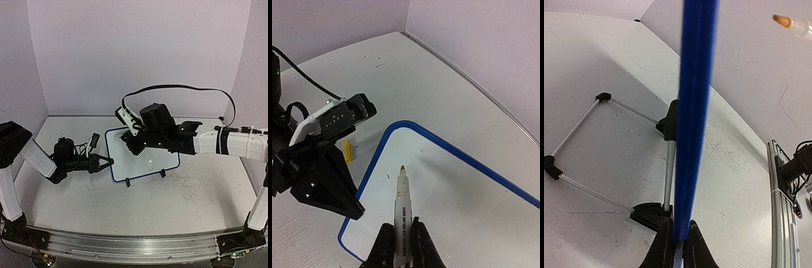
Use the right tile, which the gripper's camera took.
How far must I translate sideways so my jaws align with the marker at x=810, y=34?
Roughly 1.9 inches right.
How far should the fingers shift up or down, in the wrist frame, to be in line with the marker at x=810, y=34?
3.8 inches up relative to the gripper axis.
